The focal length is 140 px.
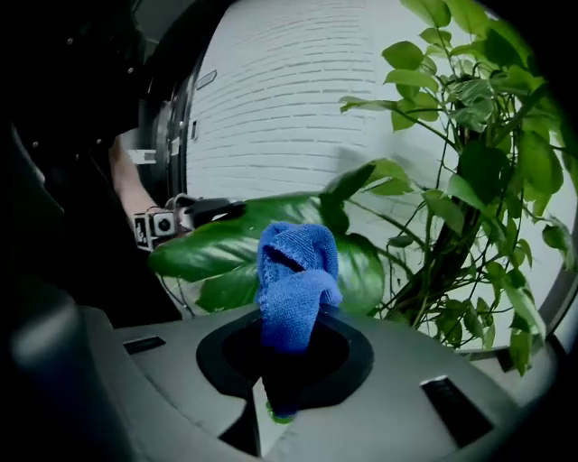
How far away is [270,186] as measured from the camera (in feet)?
2.426

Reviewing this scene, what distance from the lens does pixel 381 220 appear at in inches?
21.47

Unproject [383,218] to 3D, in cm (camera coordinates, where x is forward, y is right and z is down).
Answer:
(54.0, 43.4, -5.0)

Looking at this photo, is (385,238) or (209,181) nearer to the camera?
(385,238)

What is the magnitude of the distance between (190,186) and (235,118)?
763 millimetres

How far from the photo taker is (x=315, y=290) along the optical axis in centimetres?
7.6

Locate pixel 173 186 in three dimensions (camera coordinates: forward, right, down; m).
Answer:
(1.604, -1.645, -0.634)

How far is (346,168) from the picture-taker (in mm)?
548

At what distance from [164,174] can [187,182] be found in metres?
1.195

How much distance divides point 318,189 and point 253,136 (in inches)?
19.34

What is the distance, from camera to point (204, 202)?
19.1cm

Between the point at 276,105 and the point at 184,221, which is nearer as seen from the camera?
the point at 184,221

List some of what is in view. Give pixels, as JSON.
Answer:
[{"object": "broad glossy leaf", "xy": [217, 254]}, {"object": "potted plant", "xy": [470, 180]}, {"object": "bunched blue cloth", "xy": [296, 271]}]

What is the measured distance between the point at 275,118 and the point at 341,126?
1.135ft

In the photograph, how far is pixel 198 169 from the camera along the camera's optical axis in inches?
38.42

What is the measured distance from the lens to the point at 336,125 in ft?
1.660

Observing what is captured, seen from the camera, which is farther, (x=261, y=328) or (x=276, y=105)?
(x=276, y=105)

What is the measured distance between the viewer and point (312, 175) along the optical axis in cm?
62.3
